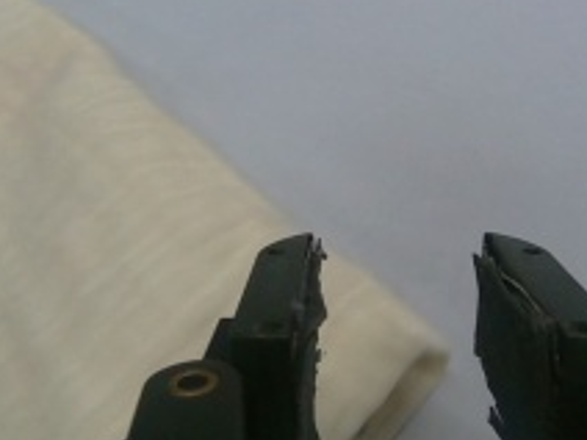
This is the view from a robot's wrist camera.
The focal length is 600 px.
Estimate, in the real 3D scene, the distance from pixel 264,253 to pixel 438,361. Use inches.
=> 2.6in
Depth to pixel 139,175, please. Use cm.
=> 19.5cm
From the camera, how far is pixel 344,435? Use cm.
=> 13.4cm
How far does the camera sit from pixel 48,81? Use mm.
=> 227mm
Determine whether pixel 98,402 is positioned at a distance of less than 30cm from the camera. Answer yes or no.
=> Yes
